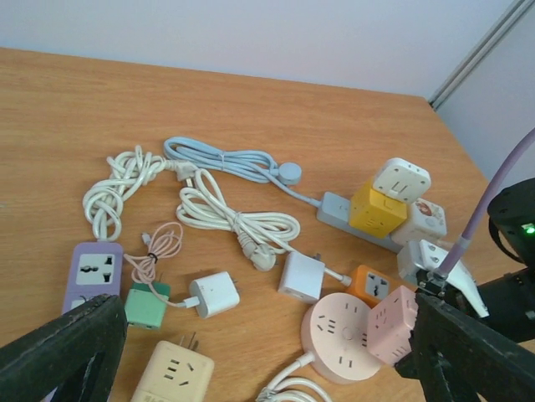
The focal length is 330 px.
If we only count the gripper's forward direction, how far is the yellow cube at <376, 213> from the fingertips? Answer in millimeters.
331mm
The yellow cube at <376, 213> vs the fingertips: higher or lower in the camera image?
higher
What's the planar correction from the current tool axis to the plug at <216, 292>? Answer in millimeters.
58mm left, 181mm down
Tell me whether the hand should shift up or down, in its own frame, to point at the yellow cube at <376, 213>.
down
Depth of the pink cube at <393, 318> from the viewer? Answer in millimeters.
339mm
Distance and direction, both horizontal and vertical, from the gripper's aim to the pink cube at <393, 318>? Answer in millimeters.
130mm right, 189mm down
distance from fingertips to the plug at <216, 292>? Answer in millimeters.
284mm
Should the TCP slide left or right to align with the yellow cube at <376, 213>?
right
